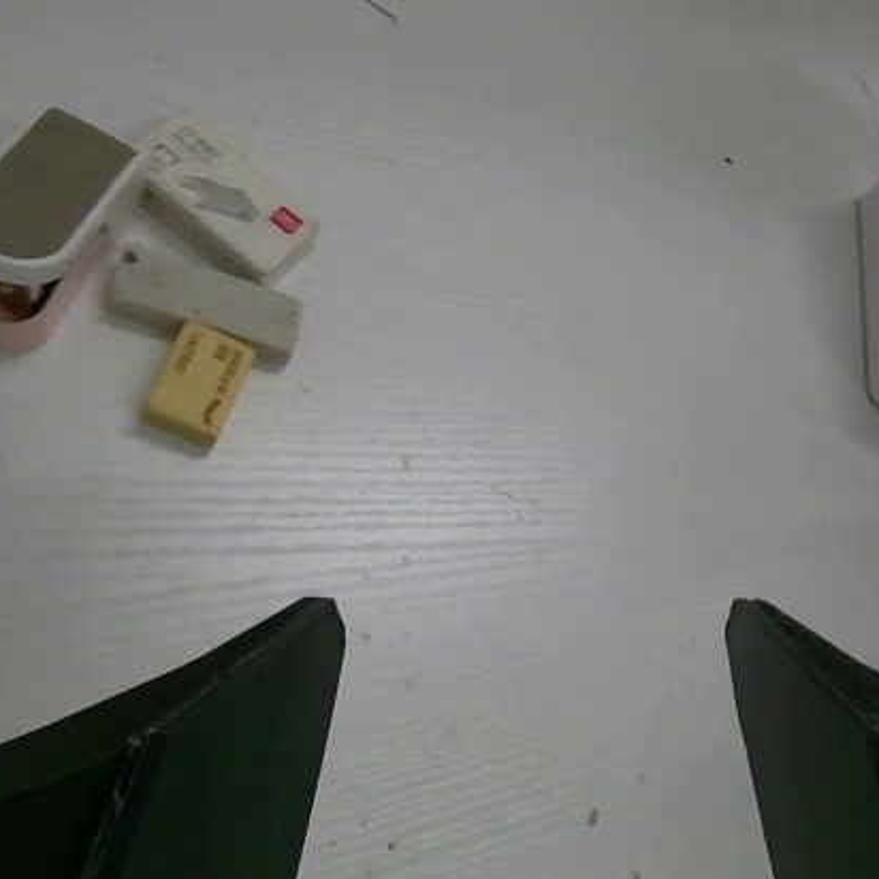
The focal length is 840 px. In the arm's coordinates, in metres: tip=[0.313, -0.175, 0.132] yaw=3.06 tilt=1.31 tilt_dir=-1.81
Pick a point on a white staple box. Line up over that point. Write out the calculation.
White staple box: pixel (229, 197)
Where the gripper would land: (341, 713)
Error right in the image: about -0.056 m
Error up in the image: about 0.154 m
Image right, in the arm's axes = (cos(yaw), sin(yaw)) = (cos(3.06), sin(3.06)) = (-0.997, 0.082)
Image up, in the arm's axes = (-sin(yaw), cos(yaw)) = (-0.082, -0.997)
Move = error right * image right + error up * image up = -0.056 * (-0.997, 0.082) + 0.154 * (-0.082, -0.997) = (0.043, -0.158) m
Goal = tip + move = (0.313, -0.175) + (0.043, -0.158) = (0.356, -0.333) m
Distance to move = sqrt(0.043^2 + (-0.158)^2) = 0.164 m
Lined up before the move (within 0.02 m)? 0.164 >= 0.02, so no
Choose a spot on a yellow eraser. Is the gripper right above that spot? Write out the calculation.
Yellow eraser: pixel (199, 385)
Where the gripper would land: (341, 713)
Error right in the image: about -0.054 m
Error up in the image: about 0.089 m
Image right, in the arm's axes = (cos(yaw), sin(yaw)) = (cos(3.06), sin(3.06)) = (-0.997, 0.082)
Image up, in the arm's axes = (-sin(yaw), cos(yaw)) = (-0.082, -0.997)
Move = error right * image right + error up * image up = -0.054 * (-0.997, 0.082) + 0.089 * (-0.082, -0.997) = (0.047, -0.093) m
Goal = tip + move = (0.313, -0.175) + (0.047, -0.093) = (0.360, -0.268) m
Distance to move = sqrt(0.047^2 + (-0.093)^2) = 0.104 m
Lined up (within 0.02 m)? 0.104 >= 0.02, so no
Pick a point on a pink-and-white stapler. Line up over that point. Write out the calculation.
Pink-and-white stapler: pixel (33, 210)
Where the gripper would land: (341, 713)
Error right in the image: about -0.102 m
Error up in the image: about 0.113 m
Image right, in the arm's axes = (cos(yaw), sin(yaw)) = (cos(3.06), sin(3.06)) = (-0.997, 0.082)
Image up, in the arm's axes = (-sin(yaw), cos(yaw)) = (-0.082, -0.997)
Move = error right * image right + error up * image up = -0.102 * (-0.997, 0.082) + 0.113 * (-0.082, -0.997) = (0.092, -0.121) m
Goal = tip + move = (0.313, -0.175) + (0.092, -0.121) = (0.405, -0.296) m
Distance to move = sqrt(0.092^2 + (-0.121)^2) = 0.152 m
Lined up before the move (within 0.02 m)? 0.152 >= 0.02, so no
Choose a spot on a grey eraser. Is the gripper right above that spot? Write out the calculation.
Grey eraser: pixel (208, 314)
Where the gripper would land: (341, 713)
Error right in the image: about -0.055 m
Error up in the image: about 0.113 m
Image right, in the arm's axes = (cos(yaw), sin(yaw)) = (cos(3.06), sin(3.06)) = (-0.997, 0.082)
Image up, in the arm's axes = (-sin(yaw), cos(yaw)) = (-0.082, -0.997)
Move = error right * image right + error up * image up = -0.055 * (-0.997, 0.082) + 0.113 * (-0.082, -0.997) = (0.046, -0.117) m
Goal = tip + move = (0.313, -0.175) + (0.046, -0.117) = (0.359, -0.292) m
Distance to move = sqrt(0.046^2 + (-0.117)^2) = 0.126 m
Lined up (within 0.02 m)? 0.126 >= 0.02, so no
